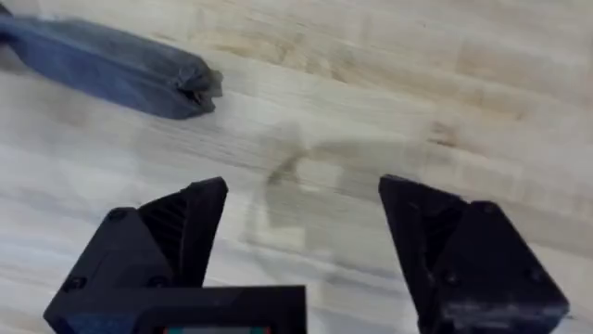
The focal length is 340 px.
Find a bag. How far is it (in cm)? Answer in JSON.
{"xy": [112, 64], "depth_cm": 33.7}
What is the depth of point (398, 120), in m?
0.426
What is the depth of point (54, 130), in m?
0.424
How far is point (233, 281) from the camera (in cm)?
42.4
